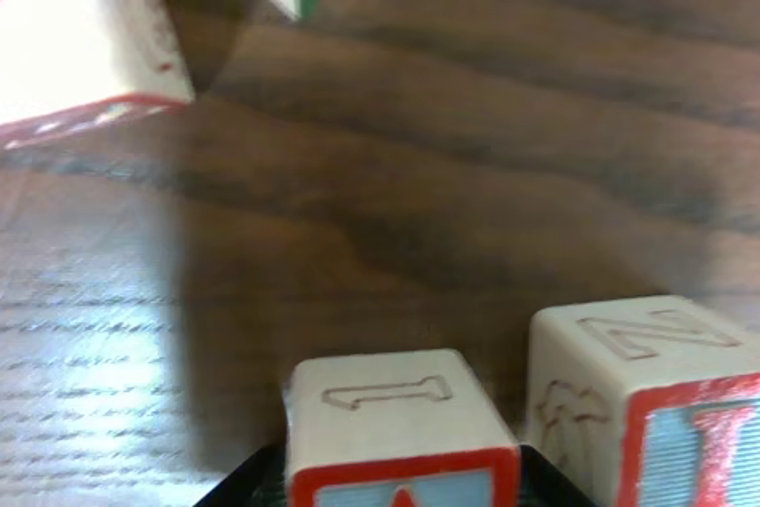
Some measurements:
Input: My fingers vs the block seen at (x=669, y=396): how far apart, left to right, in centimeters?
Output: 4 centimeters to the right.
